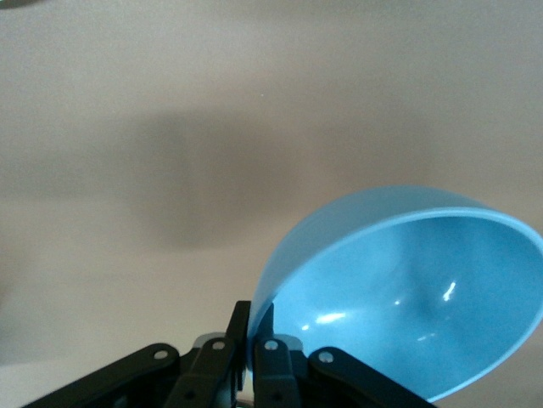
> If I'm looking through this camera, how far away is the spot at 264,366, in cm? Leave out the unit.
10
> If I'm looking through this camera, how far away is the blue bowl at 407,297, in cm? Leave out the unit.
19
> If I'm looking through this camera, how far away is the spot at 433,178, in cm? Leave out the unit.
31
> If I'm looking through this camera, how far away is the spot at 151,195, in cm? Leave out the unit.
29
